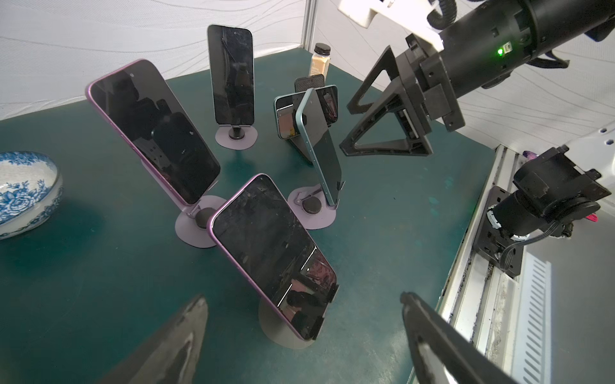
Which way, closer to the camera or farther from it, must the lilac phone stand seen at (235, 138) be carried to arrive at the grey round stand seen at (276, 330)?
Closer

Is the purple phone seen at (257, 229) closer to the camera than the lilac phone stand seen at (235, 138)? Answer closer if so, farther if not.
Closer

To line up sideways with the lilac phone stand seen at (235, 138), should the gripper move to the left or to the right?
Left

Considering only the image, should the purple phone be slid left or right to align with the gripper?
Right

